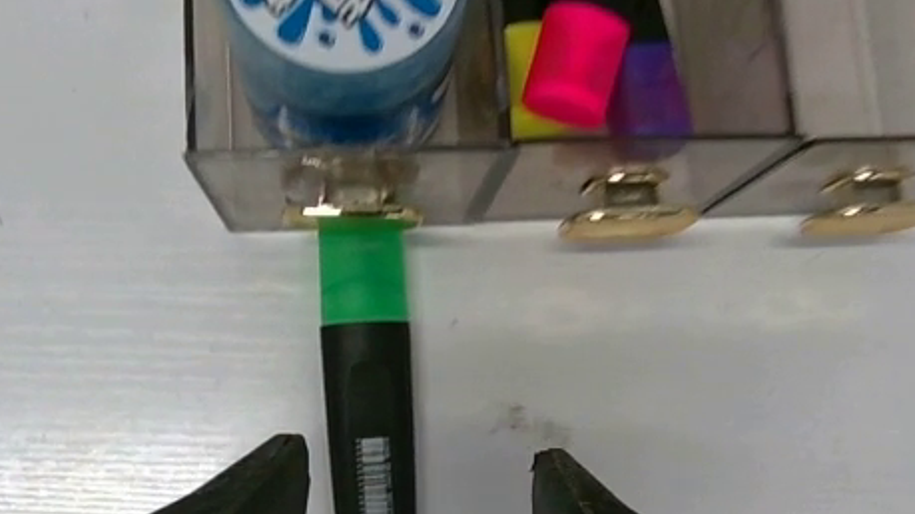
the green-capped highlighter at pixel [359, 248] horizontal side vs hand	left
